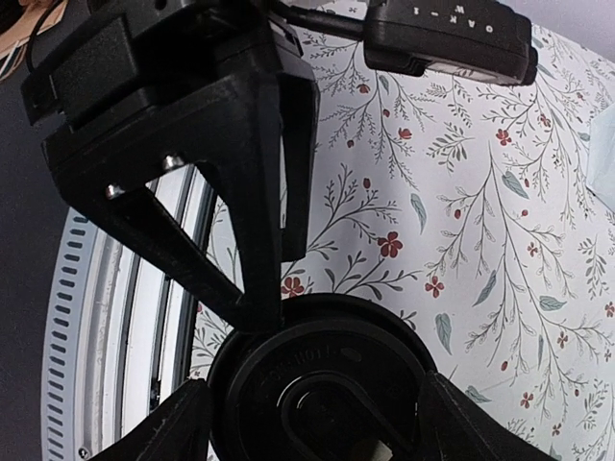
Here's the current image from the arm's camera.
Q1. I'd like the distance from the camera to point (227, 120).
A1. Seen from the camera, point (227, 120) lies at a depth of 0.063 m.

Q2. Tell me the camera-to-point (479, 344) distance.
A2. The depth of point (479, 344) is 0.216 m.

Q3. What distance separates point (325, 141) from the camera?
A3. The range from the camera to point (325, 141) is 0.258 m.

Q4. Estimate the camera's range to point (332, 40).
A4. The range from the camera to point (332, 40) is 0.292 m.

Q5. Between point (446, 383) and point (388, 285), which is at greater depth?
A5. In terms of distance to the camera, between point (446, 383) and point (388, 285) the larger belongs to point (388, 285).

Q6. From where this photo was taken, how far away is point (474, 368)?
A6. Point (474, 368) lies at roughly 0.211 m from the camera.

